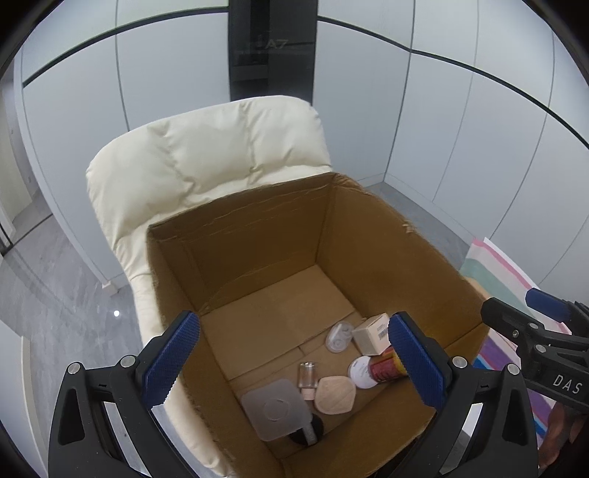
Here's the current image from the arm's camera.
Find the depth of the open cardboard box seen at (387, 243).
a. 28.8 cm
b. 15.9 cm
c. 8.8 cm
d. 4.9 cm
a

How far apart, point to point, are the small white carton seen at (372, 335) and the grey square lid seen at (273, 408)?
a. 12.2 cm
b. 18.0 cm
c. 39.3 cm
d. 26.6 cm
b

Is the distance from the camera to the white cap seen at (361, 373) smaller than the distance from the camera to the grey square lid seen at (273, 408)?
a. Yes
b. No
b

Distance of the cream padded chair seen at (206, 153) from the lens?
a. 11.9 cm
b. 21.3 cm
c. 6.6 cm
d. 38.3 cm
d

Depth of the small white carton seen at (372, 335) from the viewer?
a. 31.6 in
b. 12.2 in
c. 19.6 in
b

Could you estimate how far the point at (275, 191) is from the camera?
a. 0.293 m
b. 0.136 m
a

